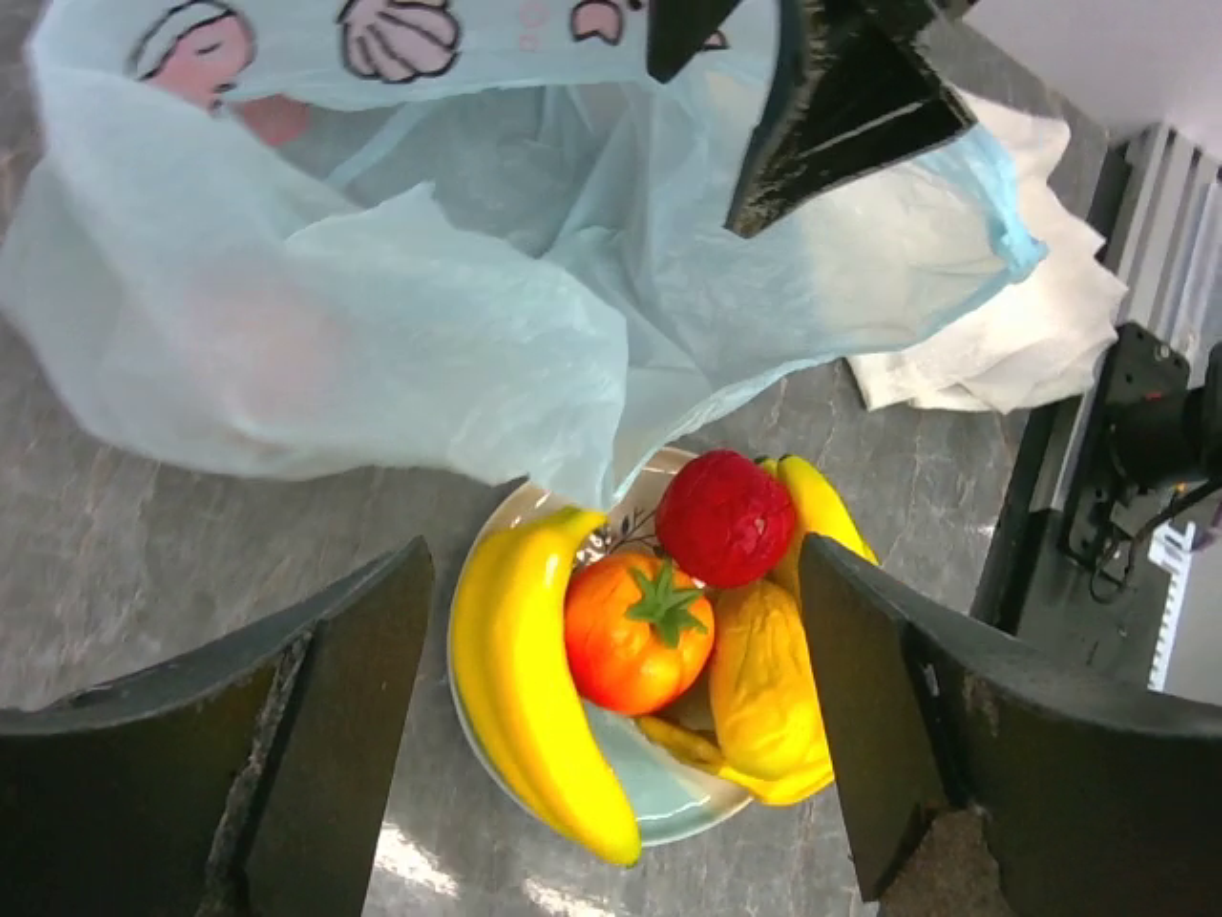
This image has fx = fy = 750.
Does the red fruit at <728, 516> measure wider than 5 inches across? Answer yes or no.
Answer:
no
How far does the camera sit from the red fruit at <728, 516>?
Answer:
35.3 centimeters
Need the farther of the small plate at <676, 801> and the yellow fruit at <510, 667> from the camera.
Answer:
the small plate
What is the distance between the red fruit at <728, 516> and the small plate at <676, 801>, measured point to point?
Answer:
15.8 centimeters
